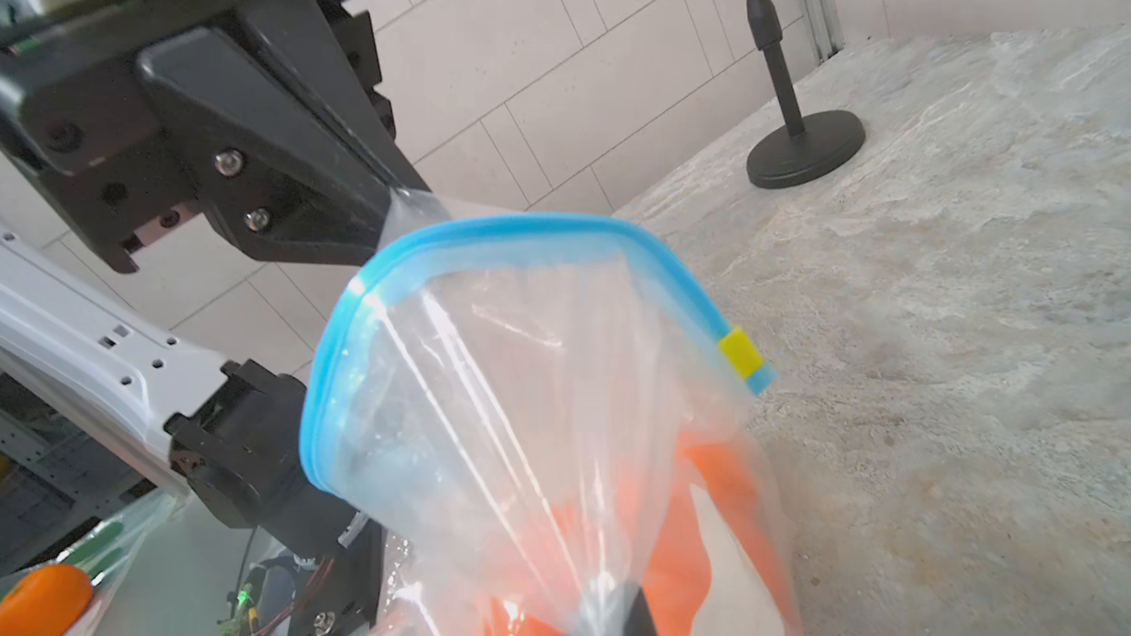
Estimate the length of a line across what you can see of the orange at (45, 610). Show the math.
True size: about 6.7 cm
Opposite edges: (18, 582), (65, 630)
Apparent size = sqrt((65 - 18)^2 + (630 - 582)^2) = 67 px
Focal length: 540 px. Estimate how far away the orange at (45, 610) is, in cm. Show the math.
Depth = focal length * true size / apparent size = 540 * 6.7 / 67 = 54.0 cm
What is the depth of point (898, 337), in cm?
34.2
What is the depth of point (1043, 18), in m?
0.523
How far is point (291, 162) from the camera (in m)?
0.146
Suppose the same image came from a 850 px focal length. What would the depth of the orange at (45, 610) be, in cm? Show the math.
Depth = focal length * true size / apparent size = 850 * 6.7 / 67 = 85.0 cm
